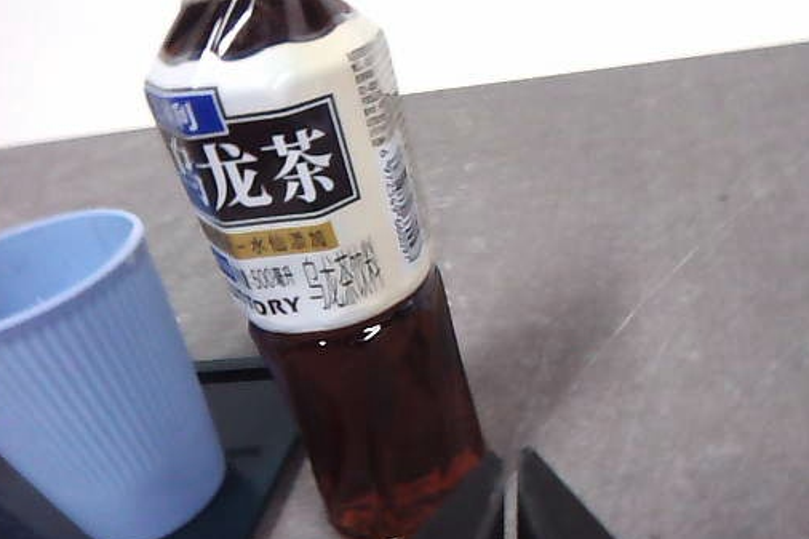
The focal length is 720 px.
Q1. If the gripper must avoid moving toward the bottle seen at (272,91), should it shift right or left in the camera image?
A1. right

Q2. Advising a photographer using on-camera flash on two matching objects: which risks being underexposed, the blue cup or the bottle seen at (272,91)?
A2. the blue cup

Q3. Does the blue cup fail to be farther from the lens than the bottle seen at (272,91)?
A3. no

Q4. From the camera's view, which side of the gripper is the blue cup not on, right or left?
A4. right

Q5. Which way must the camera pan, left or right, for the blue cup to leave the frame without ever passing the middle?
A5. right

